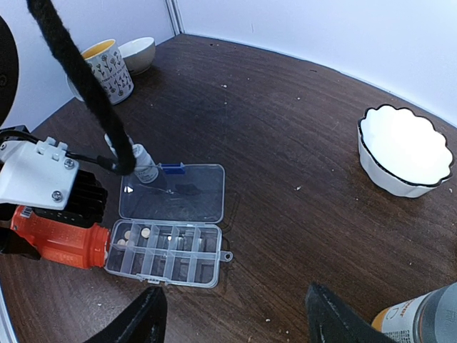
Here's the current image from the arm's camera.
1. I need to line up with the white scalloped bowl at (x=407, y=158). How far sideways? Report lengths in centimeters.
It's 23.9 cm right.
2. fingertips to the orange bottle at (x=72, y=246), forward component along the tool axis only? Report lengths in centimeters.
About 7.7 cm along the axis.
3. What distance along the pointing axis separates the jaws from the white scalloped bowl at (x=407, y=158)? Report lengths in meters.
Approximately 0.194 m.
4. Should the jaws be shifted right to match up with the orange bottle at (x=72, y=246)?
no
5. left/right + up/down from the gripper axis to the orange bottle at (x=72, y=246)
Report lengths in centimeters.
Go 15.0 cm left and 5.2 cm down.
